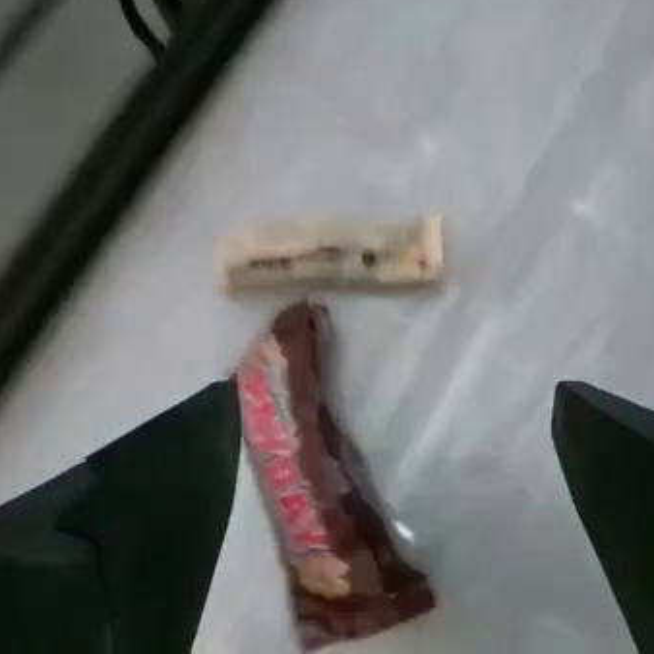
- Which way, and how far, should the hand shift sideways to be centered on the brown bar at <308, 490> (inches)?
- 0.8in left.
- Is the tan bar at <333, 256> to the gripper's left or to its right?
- Left.
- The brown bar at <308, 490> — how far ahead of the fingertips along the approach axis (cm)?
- About 5.0cm.
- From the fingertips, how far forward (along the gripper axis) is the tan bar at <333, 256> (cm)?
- About 10.1cm.
